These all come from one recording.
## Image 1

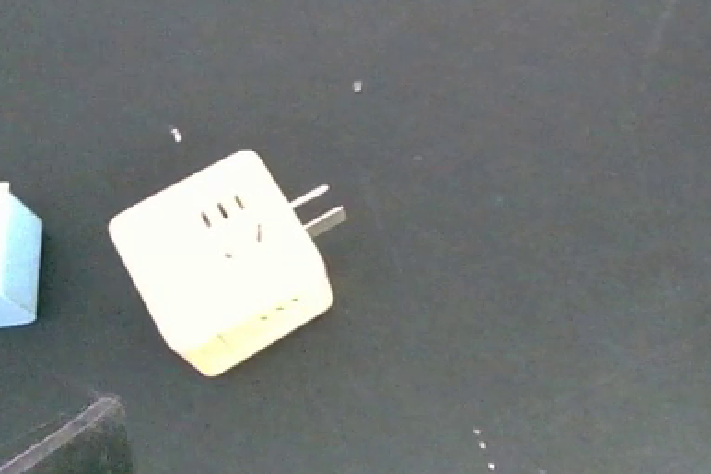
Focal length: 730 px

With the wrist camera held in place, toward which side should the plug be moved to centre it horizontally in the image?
right
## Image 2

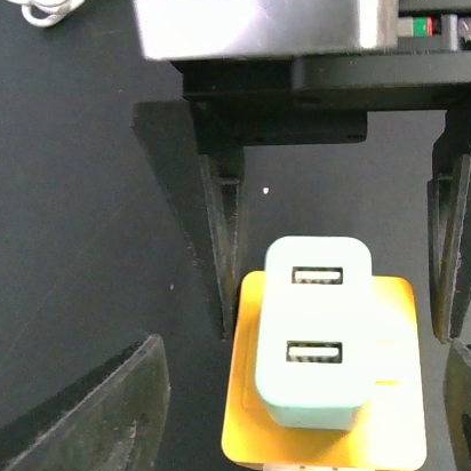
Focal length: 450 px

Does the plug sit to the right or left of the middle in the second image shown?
right
